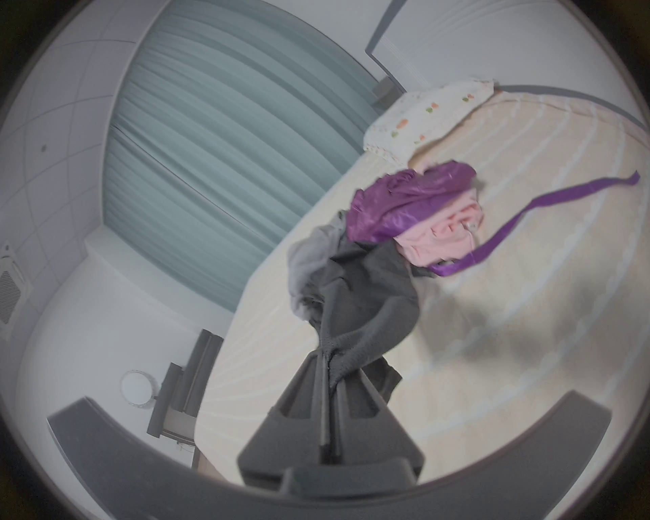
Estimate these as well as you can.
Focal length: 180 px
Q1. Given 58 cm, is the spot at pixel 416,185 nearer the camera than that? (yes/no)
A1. yes

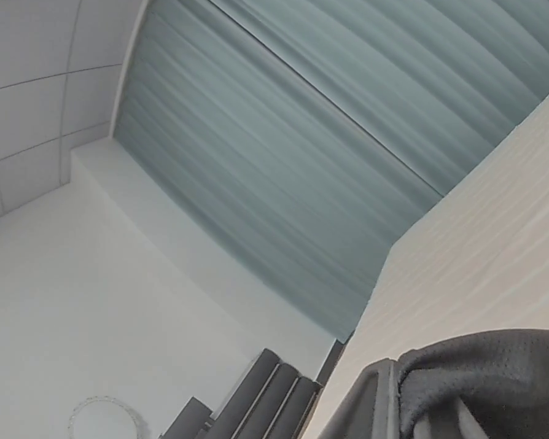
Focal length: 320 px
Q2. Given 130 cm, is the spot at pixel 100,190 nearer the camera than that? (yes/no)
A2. no

